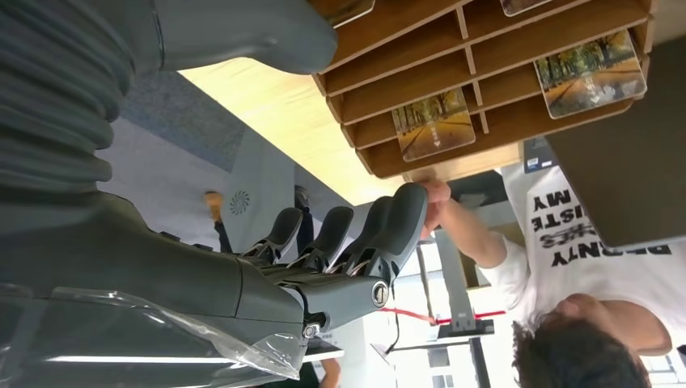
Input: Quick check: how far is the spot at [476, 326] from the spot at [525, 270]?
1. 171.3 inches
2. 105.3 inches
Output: 2. 105.3 inches
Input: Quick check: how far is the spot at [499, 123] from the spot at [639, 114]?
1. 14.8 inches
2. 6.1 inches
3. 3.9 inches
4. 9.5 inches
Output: 2. 6.1 inches
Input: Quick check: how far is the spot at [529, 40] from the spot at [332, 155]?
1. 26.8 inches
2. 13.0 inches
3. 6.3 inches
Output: 2. 13.0 inches
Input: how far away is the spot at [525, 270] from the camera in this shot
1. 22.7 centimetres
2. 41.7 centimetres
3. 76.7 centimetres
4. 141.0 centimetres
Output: 3. 76.7 centimetres
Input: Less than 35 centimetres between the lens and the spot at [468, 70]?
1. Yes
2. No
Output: 1. Yes
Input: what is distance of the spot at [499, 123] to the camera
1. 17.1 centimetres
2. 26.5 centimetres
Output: 2. 26.5 centimetres
